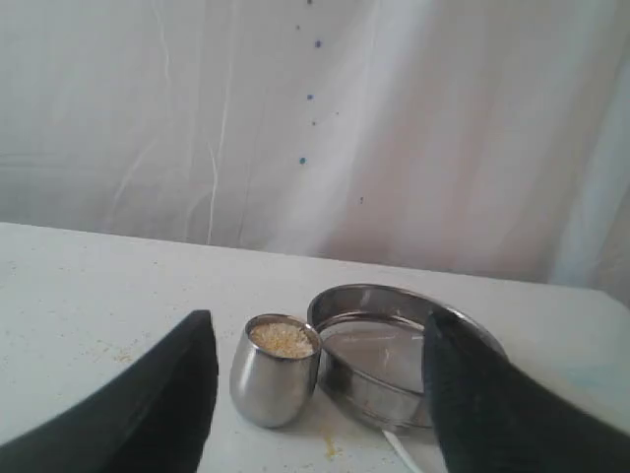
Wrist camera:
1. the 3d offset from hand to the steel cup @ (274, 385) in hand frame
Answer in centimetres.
left: 3.2, then down: 18.7, then forward: 20.9
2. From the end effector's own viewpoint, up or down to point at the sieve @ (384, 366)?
down
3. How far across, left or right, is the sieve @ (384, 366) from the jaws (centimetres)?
right: 7.5
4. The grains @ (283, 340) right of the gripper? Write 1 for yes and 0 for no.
0
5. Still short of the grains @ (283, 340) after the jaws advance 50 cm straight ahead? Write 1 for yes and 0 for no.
0
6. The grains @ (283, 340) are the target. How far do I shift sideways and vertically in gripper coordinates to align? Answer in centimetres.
left: 2.8, then down: 17.4
